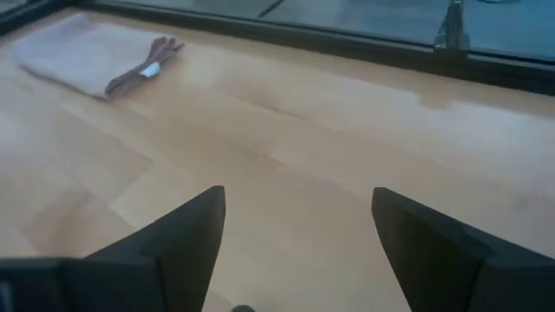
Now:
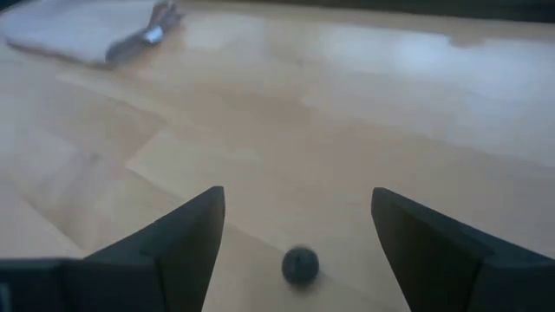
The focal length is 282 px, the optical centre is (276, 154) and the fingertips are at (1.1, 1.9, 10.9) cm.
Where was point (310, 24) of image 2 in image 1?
[293, 68]
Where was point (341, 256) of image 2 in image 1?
out of view
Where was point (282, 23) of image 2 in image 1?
[269, 64]
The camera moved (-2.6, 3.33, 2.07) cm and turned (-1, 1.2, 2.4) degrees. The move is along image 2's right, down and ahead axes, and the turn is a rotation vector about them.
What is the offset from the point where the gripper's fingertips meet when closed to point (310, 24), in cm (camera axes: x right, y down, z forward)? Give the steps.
Same point in image 1: (293, 68)
Lens distortion: small
Corrected for the turn = (293, 68) rotated by (1, -1.2, -2.4) degrees = (283, 62)
Shift in y = 62 - 24 = 38 px
Pixels from centre = 62 - 154 = -92 px
Depth = (focal length × move down - pixels from centre × move ahead) / shift = (282 × 3.33 - (-92) × 2.07) / 38 = (939.06 - (-190.44)) / 38 = 1129.5 / 38 = 29.7 cm
Right of the camera = (x - centre x) × depth / focal length = (310 - 276) × 29.7 / 282 = 3.6 cm
Down from the camera = (y - centre y) × depth / focal length = (24 - 154) × 29.7 / 282 = -13.7 cm
From the fingertips = (right, down, depth) - fingertips = (3.6, -13.7, 29.7) - (1.1, 1.9, 10.9) = (2.5, -15.6, 18.8) cm
Between the fingers? no
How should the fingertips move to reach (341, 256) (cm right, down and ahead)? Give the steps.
Same point in image 1: out of view, so can't triangulate
Depth by eye ≈ 12.6 cm
Right of the camera = (x - centre x) × depth / focal length = (341 - 276) × 12.6 / 282 = 2.9 cm
Down from the camera = (y - centre y) × depth / focal length = (256 - 154) × 12.6 / 282 = 4.6 cm
From the fingertips = (right, down, depth) - fingertips = (2.9, 4.6, 12.6) - (1.1, 1.9, 10.9) = (1.8, 2.7, 1.7) cm
Between the fingers? no
